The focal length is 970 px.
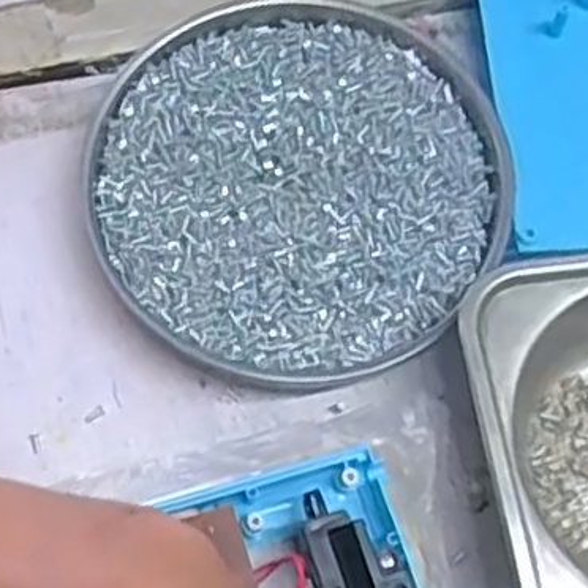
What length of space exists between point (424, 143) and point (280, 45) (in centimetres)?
6.2

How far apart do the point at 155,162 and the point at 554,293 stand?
13.4 centimetres

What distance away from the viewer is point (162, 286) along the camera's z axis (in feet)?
1.024

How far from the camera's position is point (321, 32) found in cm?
34.7

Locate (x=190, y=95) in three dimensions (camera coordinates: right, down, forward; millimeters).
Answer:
(-36, -68, 335)

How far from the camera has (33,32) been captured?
1.166 feet

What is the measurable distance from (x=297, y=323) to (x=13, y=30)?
0.155m

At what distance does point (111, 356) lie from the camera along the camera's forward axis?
317 millimetres

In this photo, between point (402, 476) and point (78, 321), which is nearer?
point (402, 476)

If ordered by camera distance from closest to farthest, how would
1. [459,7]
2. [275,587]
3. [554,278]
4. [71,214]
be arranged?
[275,587], [554,278], [71,214], [459,7]

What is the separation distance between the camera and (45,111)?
35.1 cm

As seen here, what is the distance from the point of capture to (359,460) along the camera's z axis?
0.873 feet

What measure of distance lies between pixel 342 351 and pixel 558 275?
0.221 ft

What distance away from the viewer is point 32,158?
34.3 cm

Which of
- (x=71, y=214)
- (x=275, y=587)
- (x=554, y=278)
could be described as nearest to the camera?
(x=275, y=587)

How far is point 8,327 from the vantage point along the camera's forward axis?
31.6 centimetres

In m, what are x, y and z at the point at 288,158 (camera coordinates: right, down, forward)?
(-0.002, -0.046, 0.336)

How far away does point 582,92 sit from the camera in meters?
0.353

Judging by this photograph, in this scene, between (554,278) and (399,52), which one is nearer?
(554,278)

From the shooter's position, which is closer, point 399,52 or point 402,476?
point 402,476

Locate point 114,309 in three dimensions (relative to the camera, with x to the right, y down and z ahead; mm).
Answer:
(-61, 5, 323)

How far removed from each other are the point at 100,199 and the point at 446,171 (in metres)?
0.115

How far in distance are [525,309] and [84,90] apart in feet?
0.578
